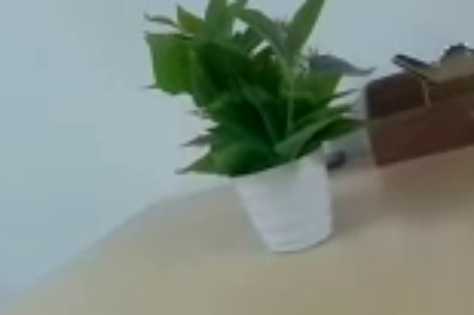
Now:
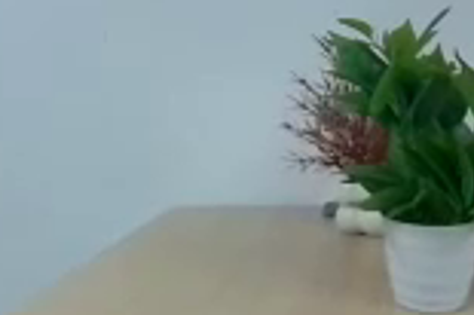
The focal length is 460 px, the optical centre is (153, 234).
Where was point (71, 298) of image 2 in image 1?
[31, 296]
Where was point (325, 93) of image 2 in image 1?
hidden
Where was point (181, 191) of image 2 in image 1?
[154, 188]
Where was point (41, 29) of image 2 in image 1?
[11, 74]
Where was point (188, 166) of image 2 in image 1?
[153, 165]
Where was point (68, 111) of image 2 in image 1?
[49, 140]
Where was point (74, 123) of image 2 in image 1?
[57, 149]
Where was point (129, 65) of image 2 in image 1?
[85, 88]
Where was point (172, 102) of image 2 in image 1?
[126, 111]
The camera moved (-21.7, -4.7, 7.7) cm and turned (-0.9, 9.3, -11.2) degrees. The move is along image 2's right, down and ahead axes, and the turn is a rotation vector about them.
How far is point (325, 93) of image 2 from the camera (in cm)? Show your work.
Same point in image 1: hidden, so can't triangulate
Estimated depth: about 68.1 cm
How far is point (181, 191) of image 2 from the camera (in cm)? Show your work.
Same point in image 1: (154, 188)
Lens distortion: small
Corrected for the turn = (154, 188) rotated by (0.9, -9.3, 11.2) degrees = (89, 174)
Shift in x = 89 - 181 = -92 px
Pixels from centre = 89 - 153 = -64 px
Depth = (focal length * move right - pixels from centre * move ahead) / shift = (460 * (-21.7) - (-64) * 7.7) / (-92) = (-9982 - (-492.8)) / (-92) = -9489.2 / (-92) = 103.1 cm
